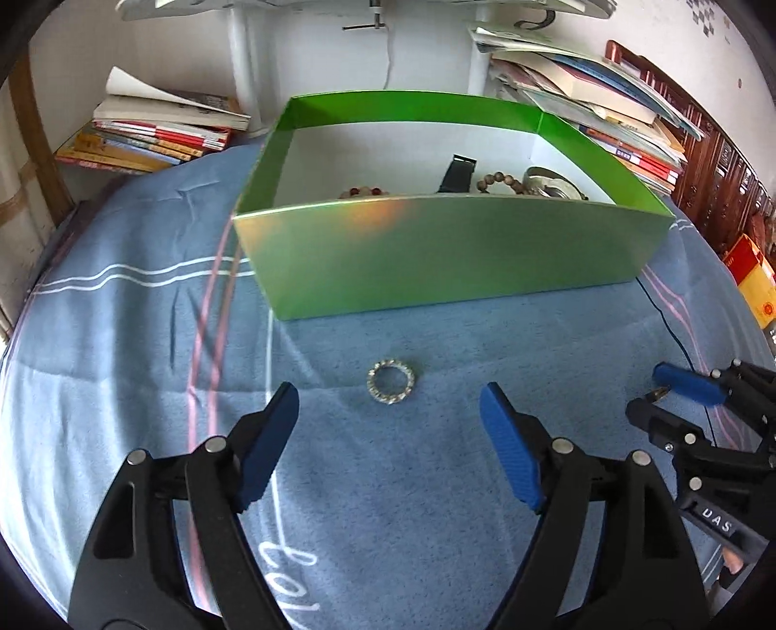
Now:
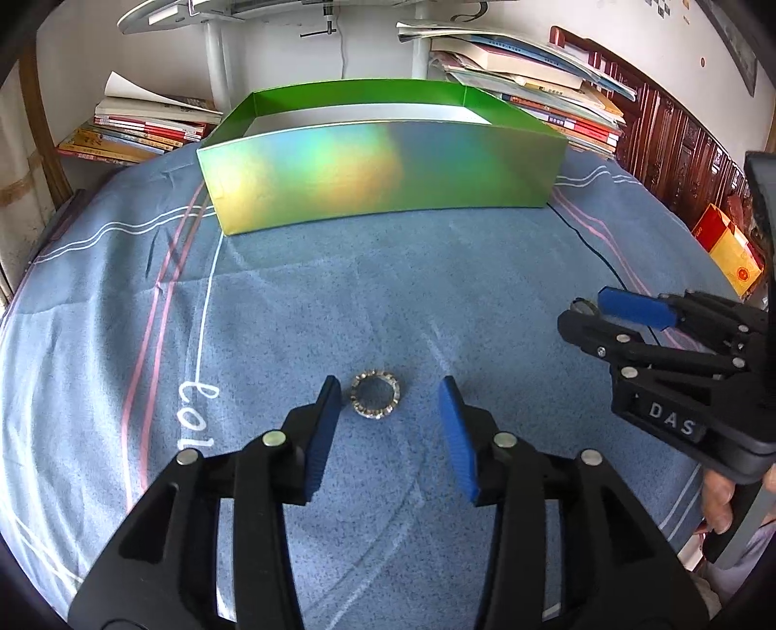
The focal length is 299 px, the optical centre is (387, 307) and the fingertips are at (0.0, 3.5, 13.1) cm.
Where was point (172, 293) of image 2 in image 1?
[216, 410]
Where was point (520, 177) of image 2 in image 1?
[615, 254]
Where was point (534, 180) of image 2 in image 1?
[629, 256]
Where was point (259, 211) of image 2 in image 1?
[319, 296]
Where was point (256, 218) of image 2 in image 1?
[316, 304]
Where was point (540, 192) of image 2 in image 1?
[632, 268]
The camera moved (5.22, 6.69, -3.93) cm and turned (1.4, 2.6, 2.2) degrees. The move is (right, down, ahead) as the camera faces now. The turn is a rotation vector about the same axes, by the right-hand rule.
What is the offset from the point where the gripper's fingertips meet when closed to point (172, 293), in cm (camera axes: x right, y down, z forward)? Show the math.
In image 1: (216, 410)
Lens distortion: too large to triangulate
Depth ≈ 16.1 cm
Right of the camera ≈ -14.3 cm
Down from the camera ≈ -0.9 cm
From the fingertips = (right, down, depth) - fingertips = (-14.3, -0.9, 16.1) - (0.0, 3.5, 13.1) = (-14.3, -4.4, 3.0) cm
Is that point where the fingertips would close? no
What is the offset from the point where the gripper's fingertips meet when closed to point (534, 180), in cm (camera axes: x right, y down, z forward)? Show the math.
In image 1: (629, 256)
Lens distortion: too large to triangulate
Depth ≈ 21.1 cm
Right of the camera ≈ 12.2 cm
Down from the camera ≈ -10.6 cm
From the fingertips = (right, down, depth) - fingertips = (12.2, -10.6, 21.1) - (0.0, 3.5, 13.1) = (12.2, -14.1, 8.0) cm
Is that point where the fingertips would close? no
